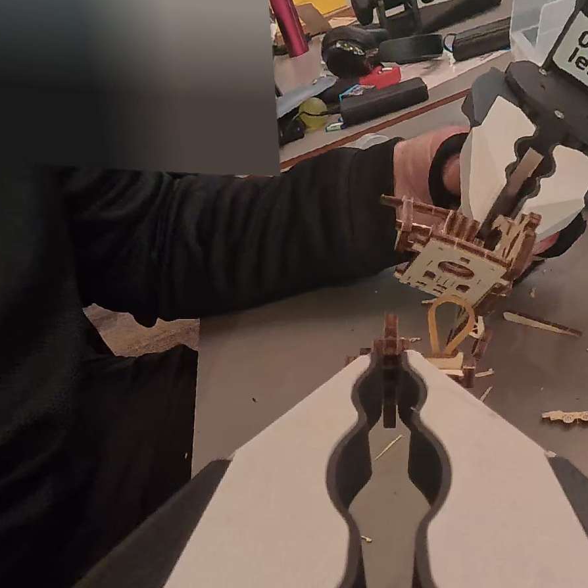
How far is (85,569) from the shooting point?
1.093ft

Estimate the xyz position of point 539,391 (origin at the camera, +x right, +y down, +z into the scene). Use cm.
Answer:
(13.5, 5.4, 26.7)

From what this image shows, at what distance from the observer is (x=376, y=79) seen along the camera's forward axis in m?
0.975

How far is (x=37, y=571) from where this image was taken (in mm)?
309

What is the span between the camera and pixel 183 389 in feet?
1.569

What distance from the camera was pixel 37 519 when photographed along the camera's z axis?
0.304m

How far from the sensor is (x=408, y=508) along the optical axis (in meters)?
0.238

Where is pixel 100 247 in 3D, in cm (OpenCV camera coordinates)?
(-14.3, -2.7, 46.6)

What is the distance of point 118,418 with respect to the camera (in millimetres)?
437

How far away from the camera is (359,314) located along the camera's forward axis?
408 millimetres

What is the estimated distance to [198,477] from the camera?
8.9 centimetres

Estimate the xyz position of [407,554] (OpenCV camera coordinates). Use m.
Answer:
(0.051, 0.118, 0.216)
